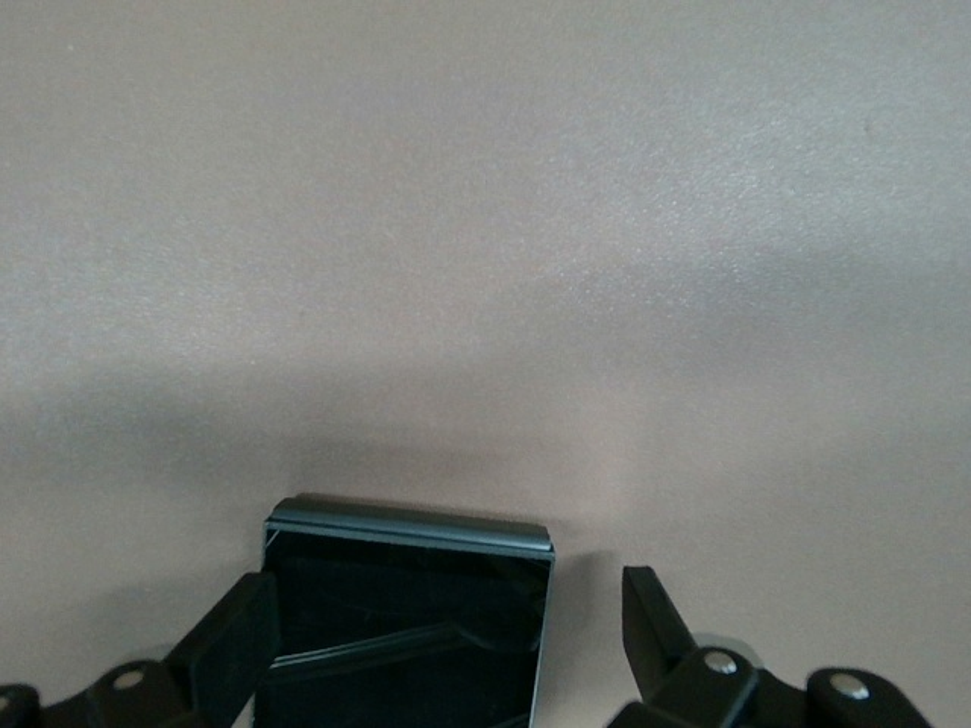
**Question:** Distance from the end of the fingers to the phone at pixel [407, 615], please.
**Answer:** 22 mm.

